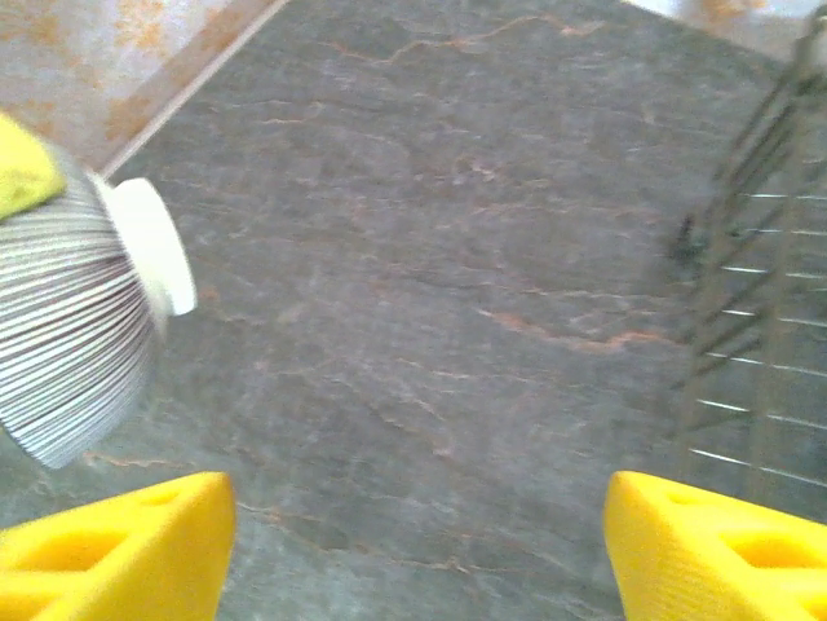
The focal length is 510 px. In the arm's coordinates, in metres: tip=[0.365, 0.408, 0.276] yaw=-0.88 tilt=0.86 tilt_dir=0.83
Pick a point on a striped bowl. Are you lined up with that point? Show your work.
Striped bowl: pixel (79, 337)
Going straight down, the gripper lands at: (481, 511)
Error right in the image ≈ -0.090 m
Error up in the image ≈ 0.040 m
Image right, in the arm's axes = (cos(yaw), sin(yaw)) = (cos(-0.88), sin(-0.88)) = (0.637, -0.771)
Image up, in the arm's axes = (-sin(yaw), cos(yaw)) = (0.771, 0.637)
Move = error right × image right + error up × image up = -0.090 × (0.637, -0.771) + 0.040 × (0.771, 0.637) = (-0.026, 0.095) m
Target = tip + move = (0.365, 0.408) + (-0.026, 0.095) = (0.339, 0.503) m
Length of the move = √((-0.026)² + 0.095²) = 0.098 m
Lined up (within 0.02 m)? 0.098 ≥ 0.02, so no
